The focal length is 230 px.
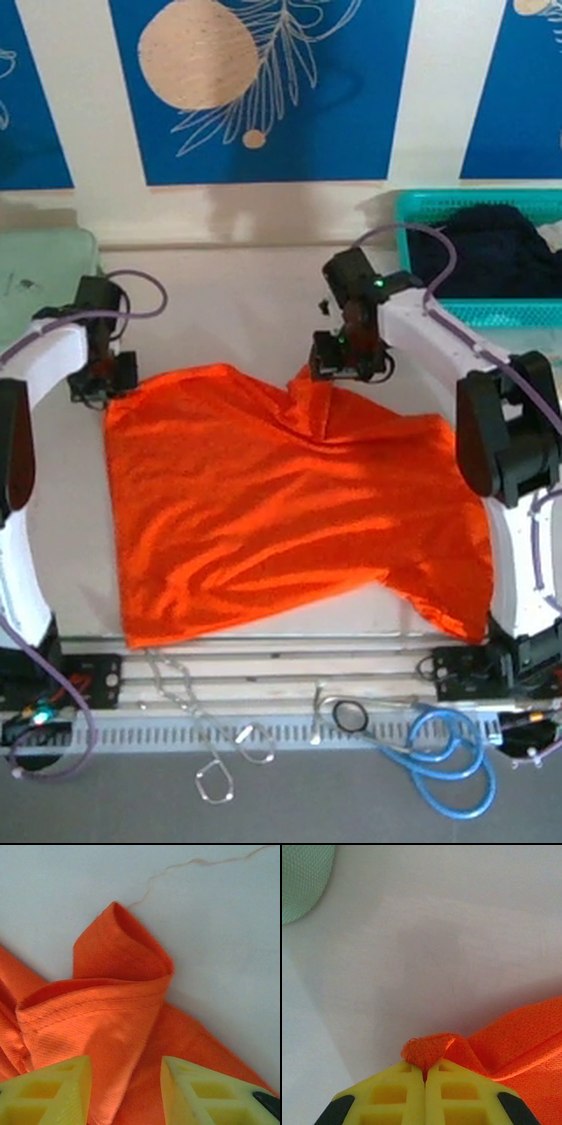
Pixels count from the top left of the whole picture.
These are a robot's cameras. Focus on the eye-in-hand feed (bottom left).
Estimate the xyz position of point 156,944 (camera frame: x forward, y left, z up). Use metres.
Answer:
(0.126, -0.009, 0.022)

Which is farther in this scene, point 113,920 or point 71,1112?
point 113,920

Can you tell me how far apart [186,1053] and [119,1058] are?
0.126ft

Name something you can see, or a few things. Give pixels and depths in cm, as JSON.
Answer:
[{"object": "orange t-shirt", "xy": [106, 1002], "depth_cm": 11.7}]

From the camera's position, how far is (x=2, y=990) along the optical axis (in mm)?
152

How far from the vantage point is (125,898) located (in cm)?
13.2

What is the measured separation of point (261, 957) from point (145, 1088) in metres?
0.101

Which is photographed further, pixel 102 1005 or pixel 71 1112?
pixel 102 1005

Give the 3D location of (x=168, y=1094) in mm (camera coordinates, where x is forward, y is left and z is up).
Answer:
(81, -10, -38)

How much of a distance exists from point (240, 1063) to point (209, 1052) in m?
0.019

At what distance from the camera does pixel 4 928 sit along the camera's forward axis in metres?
0.148

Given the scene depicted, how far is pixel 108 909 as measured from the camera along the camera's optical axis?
122 mm

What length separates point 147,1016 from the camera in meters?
0.121

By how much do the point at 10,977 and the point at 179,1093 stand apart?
0.447ft

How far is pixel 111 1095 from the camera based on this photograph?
12.9cm

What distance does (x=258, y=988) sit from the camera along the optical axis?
0.132m

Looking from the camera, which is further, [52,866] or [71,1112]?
[52,866]

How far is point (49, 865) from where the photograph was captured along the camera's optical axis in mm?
135
